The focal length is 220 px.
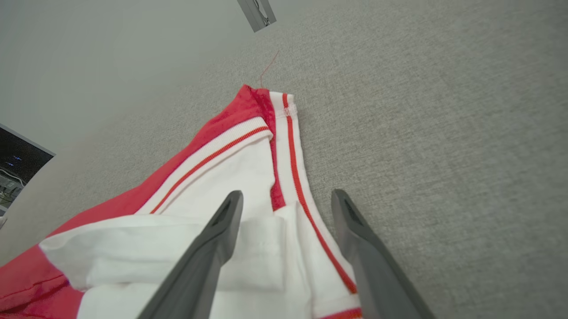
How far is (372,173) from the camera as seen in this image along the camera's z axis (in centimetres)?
10.8

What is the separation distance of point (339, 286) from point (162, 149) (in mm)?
191

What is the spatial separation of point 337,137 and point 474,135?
0.209ft

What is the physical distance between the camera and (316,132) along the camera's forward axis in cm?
13.5

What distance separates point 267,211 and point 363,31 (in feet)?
0.55

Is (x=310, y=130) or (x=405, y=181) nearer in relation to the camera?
(x=405, y=181)

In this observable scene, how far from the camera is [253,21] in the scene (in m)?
0.55

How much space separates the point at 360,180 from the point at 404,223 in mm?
28

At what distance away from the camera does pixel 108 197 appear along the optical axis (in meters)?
0.20

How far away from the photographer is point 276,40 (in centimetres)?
23.9

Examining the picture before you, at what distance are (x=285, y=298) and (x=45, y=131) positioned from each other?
1129mm

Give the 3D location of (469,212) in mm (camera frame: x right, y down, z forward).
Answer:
(73, 14, 84)

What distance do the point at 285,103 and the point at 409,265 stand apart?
0.358ft

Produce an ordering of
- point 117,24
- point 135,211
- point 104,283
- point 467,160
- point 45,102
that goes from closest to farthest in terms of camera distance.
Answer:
point 467,160
point 104,283
point 135,211
point 117,24
point 45,102

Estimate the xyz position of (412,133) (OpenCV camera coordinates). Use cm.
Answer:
(6.6, -2.2, 11.0)

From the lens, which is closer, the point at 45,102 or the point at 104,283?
the point at 104,283

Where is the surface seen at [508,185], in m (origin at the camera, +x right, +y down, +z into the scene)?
(0.089, 0.003, 0.083)

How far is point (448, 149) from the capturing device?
99 millimetres

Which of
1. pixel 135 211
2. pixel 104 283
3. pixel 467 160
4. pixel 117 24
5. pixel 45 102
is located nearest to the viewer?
pixel 467 160

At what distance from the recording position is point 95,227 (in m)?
0.11

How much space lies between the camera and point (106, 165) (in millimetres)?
242

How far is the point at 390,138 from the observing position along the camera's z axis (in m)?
0.11

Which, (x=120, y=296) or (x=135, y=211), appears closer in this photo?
(x=120, y=296)
